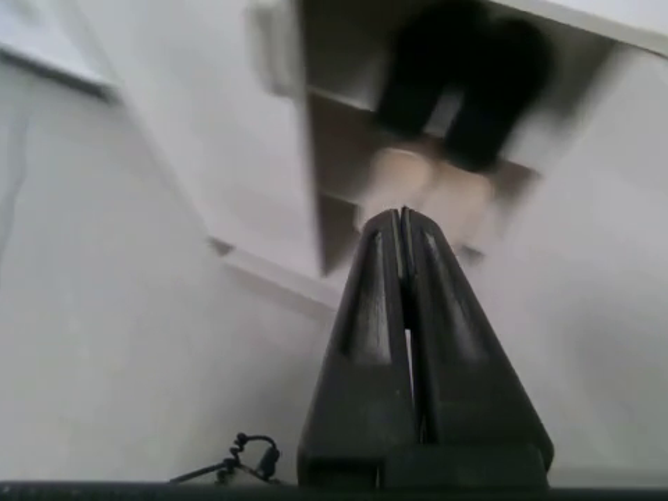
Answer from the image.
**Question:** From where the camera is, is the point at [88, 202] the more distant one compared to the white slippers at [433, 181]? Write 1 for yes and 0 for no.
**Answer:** 1

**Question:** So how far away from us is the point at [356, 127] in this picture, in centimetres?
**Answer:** About 79.8 centimetres

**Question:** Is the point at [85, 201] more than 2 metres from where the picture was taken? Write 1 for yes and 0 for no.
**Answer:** 0

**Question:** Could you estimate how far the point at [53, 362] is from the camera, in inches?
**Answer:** About 44.5 inches

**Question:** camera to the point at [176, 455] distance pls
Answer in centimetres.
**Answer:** About 103.1 centimetres

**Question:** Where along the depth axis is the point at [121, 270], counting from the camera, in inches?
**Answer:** About 46.3 inches

